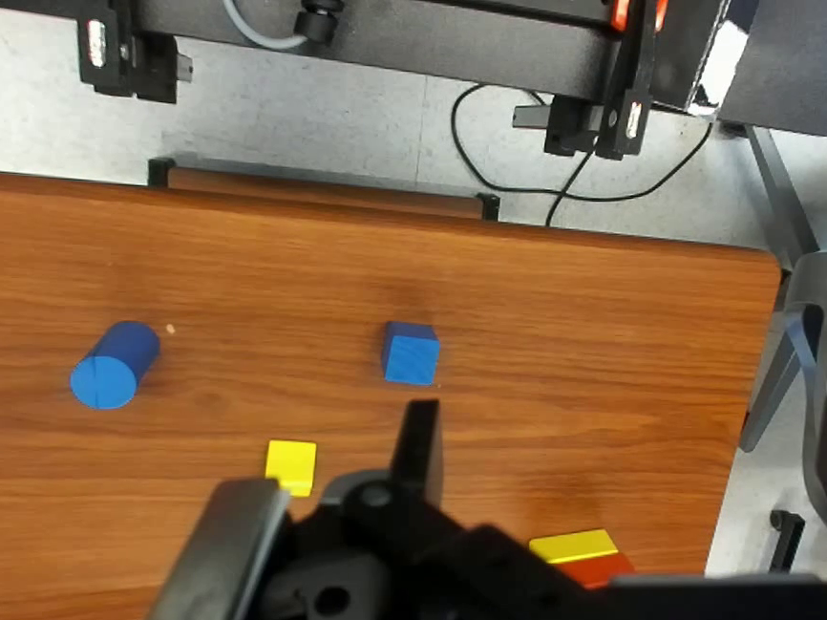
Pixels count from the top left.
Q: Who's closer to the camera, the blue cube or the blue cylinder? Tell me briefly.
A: The blue cylinder is nearer the lens.
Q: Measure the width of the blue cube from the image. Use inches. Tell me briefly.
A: 1.3 inches or so.
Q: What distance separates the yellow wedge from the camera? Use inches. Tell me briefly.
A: It's about 18.0 inches away.
